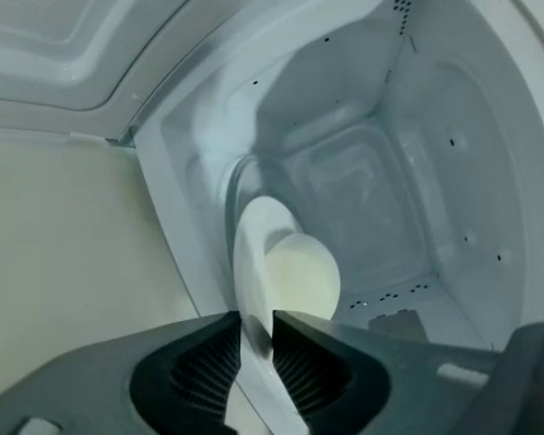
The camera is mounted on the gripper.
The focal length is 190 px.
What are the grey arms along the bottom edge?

They are the fingers of a gripper.

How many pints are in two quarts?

There are four pints in two quarts.

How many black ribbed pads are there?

Two

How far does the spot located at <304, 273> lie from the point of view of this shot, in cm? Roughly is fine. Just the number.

14

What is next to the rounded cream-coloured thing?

A smooth, curved white object is next to it.

